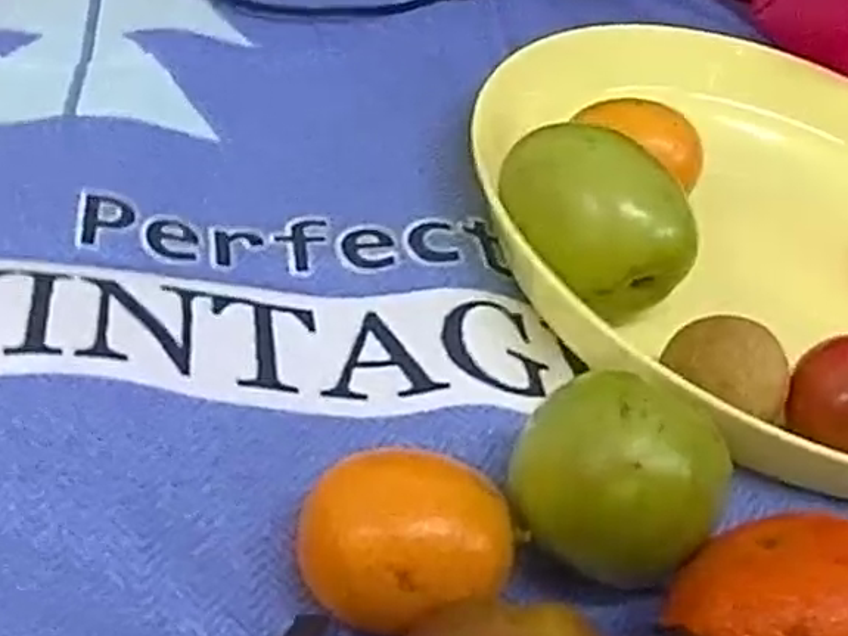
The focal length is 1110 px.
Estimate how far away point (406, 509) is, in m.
0.169
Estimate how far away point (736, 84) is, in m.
0.343
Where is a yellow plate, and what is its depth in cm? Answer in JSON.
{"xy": [804, 146], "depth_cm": 34.4}
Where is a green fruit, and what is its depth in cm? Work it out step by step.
Location: (620, 471)
Edge pixels: (530, 420), (708, 536)
Apparent span = sqrt((708 - 530)^2 + (536 - 420)^2) = 212 px
Real span: about 3.4 cm
Distance from the camera = focal length * real span / apparent span = 1110 * 3.4 / 212 = 17.8 cm
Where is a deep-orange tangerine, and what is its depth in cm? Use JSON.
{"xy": [797, 607], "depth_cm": 16.0}
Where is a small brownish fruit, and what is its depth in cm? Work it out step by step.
Location: (726, 368)
Edge pixels: (680, 329), (786, 387)
Apparent span = sqrt((786 - 680)^2 + (387 - 329)^2) = 121 px
Real span: about 2.5 cm
Distance from the camera = focal length * real span / apparent span = 1110 * 2.5 / 121 = 22.9 cm
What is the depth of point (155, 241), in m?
0.237
